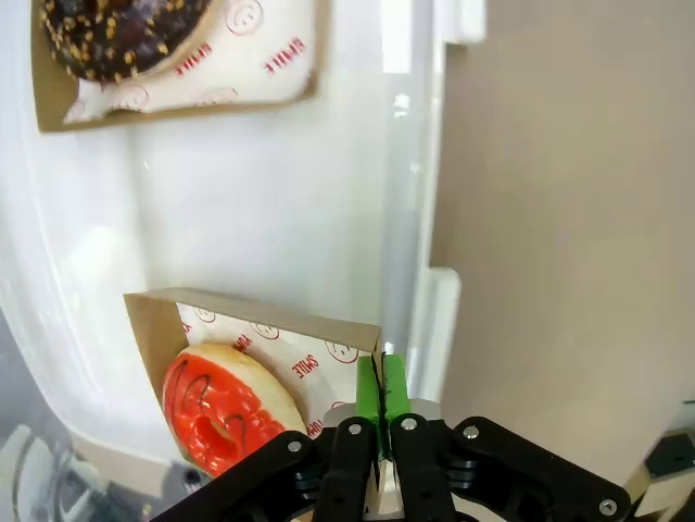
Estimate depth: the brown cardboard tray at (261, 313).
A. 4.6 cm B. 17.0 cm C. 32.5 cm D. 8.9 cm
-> B
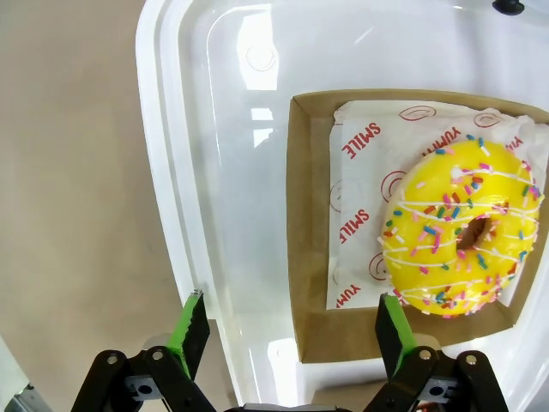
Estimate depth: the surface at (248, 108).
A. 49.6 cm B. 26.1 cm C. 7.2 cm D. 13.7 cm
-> D
